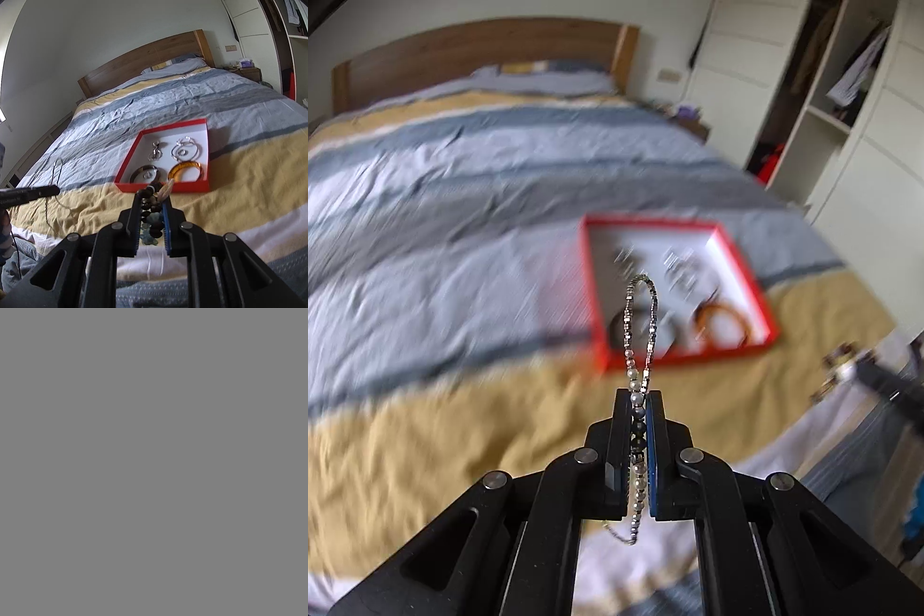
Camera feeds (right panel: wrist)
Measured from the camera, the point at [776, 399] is 11 inches away.
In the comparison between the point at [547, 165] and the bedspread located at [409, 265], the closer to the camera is the bedspread located at [409, 265].
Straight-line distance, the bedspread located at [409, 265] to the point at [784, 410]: 20 inches.
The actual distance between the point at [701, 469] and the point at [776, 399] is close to 11 inches.
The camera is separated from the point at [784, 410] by 11 inches.
